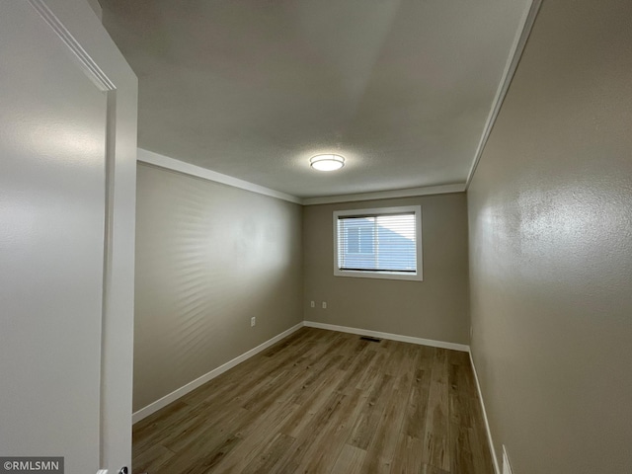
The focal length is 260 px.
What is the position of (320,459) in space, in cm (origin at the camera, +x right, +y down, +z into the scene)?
(3, 155, 178)

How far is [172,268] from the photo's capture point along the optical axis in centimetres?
251

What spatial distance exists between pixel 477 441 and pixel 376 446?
2.54 ft

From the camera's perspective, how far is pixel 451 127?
6.10ft

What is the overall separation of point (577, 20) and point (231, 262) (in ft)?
10.6

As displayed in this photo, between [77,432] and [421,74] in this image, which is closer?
[77,432]

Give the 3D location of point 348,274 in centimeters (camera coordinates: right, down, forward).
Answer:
(55, 63, 436)

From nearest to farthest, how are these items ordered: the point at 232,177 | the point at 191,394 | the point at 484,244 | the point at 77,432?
the point at 77,432 → the point at 484,244 → the point at 191,394 → the point at 232,177

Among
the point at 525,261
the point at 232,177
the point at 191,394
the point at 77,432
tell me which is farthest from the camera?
the point at 232,177

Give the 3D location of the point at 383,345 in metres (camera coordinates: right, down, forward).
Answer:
(1.00, 1.59, 3.78)

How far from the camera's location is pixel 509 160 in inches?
51.8

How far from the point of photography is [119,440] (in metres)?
0.74

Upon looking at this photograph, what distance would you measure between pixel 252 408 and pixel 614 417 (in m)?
2.48

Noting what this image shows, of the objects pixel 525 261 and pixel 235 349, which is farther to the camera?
pixel 235 349

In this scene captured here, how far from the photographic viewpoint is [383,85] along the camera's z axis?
136 centimetres

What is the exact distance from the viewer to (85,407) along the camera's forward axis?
1.98ft

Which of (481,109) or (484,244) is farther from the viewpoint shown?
(484,244)

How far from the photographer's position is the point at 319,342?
3.93m

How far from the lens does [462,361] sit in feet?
10.6

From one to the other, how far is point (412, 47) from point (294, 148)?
4.19 feet

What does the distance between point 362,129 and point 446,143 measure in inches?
31.9

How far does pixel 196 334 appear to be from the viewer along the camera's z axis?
273cm

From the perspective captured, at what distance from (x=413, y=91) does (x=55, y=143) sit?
1.52 metres
